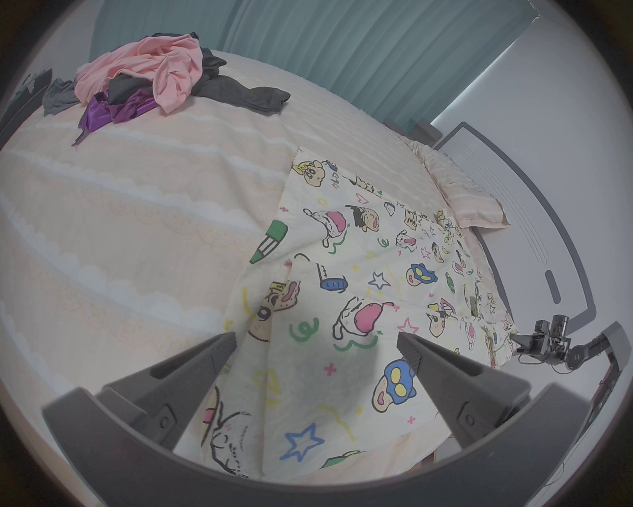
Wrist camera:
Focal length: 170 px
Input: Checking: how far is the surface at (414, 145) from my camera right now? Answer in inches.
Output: Roughly 32.4 in.
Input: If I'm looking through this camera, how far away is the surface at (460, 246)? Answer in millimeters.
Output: Roughly 396 mm.
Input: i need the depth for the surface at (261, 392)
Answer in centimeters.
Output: Roughly 7.1 cm.
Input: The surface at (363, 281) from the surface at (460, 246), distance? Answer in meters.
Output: Roughly 0.440 m.
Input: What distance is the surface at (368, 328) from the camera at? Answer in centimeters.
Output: Roughly 12.0 cm.
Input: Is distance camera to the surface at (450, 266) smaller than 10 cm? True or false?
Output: False.
